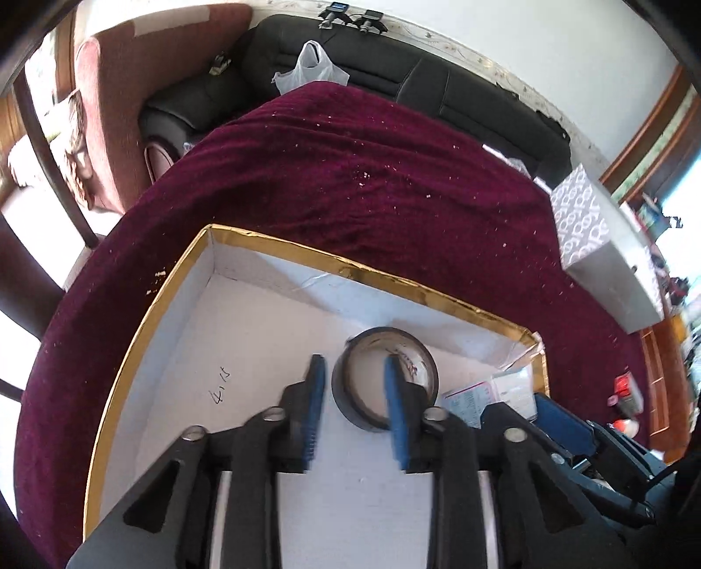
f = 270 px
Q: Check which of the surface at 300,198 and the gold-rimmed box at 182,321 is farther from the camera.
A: the surface at 300,198
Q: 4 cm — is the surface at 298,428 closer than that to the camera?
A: no
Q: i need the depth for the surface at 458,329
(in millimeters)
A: 157 mm
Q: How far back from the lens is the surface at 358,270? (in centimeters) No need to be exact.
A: 14 cm
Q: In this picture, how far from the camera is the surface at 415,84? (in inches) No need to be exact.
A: 35 in
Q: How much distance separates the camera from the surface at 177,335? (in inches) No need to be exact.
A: 5 in
